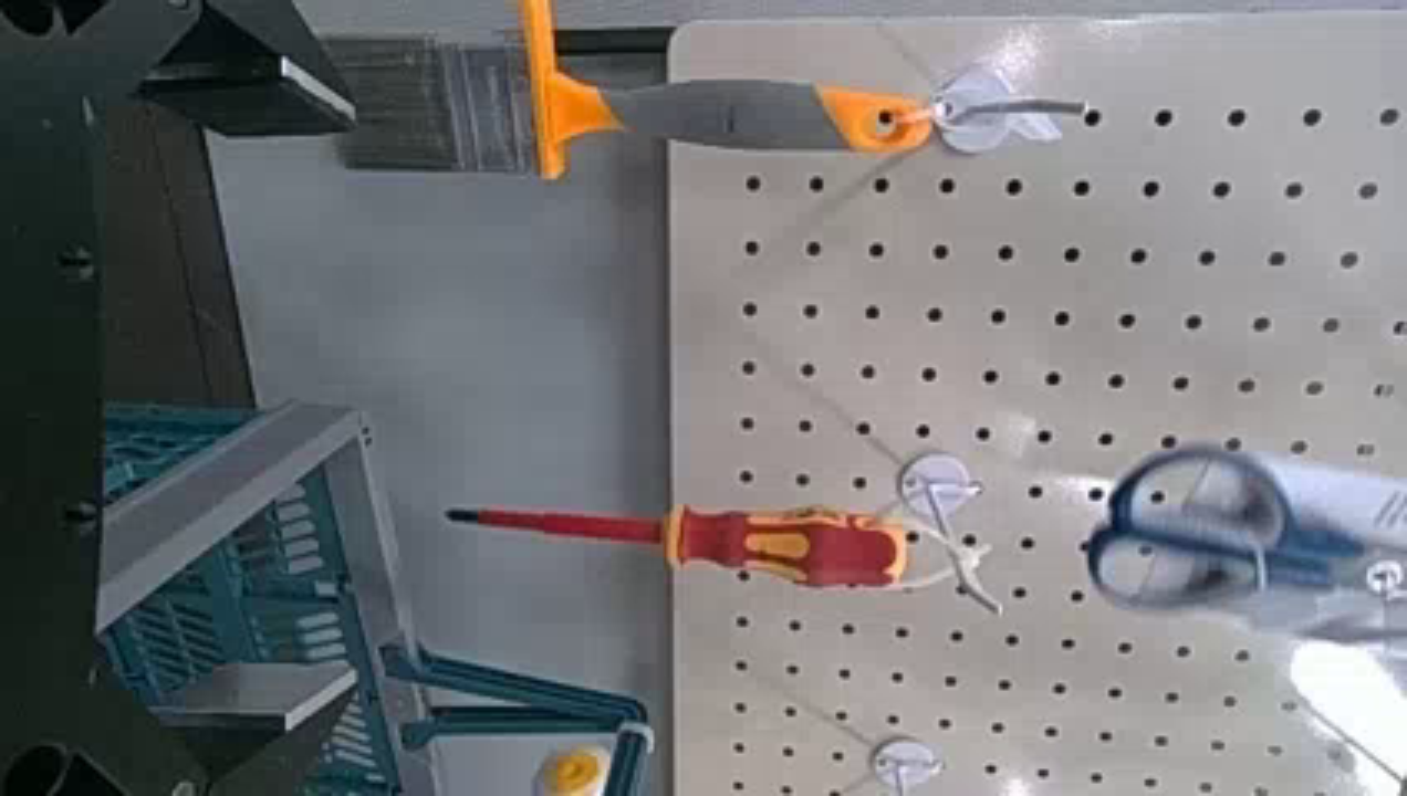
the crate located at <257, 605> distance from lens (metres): 0.326
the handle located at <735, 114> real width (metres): 0.022
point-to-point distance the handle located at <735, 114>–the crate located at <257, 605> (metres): 0.299
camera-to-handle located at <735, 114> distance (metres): 0.256
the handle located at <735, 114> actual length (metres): 0.112
